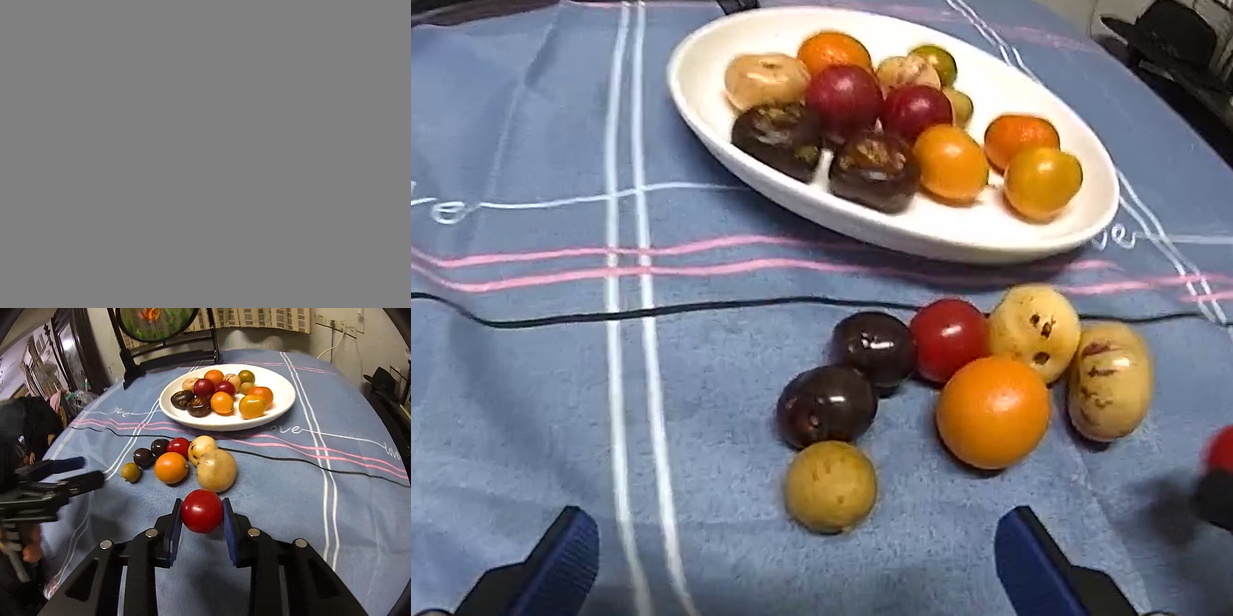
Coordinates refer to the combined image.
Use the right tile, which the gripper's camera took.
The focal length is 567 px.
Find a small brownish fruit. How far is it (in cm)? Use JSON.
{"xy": [831, 486], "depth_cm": 15.1}
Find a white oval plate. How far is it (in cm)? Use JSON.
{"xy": [1089, 215], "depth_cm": 25.3}
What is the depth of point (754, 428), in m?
0.185
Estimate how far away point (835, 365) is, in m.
0.178
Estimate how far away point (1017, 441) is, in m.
0.168
